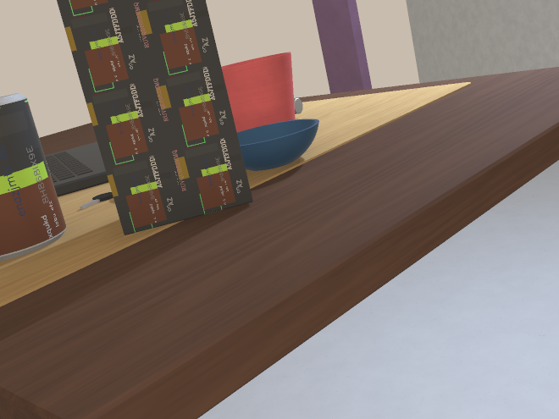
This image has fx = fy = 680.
[INFO] the surface at (264, 294) range from camera: 32 centimeters
[INFO] the bowl @ (276, 147) range from camera: 56 centimeters
[INFO] the box @ (154, 90) range from camera: 45 centimeters
[INFO] the key @ (98, 199) range from camera: 61 centimeters
[INFO] the surface at (308, 225) range from camera: 41 centimeters
[INFO] the surface at (280, 128) range from camera: 64 centimeters
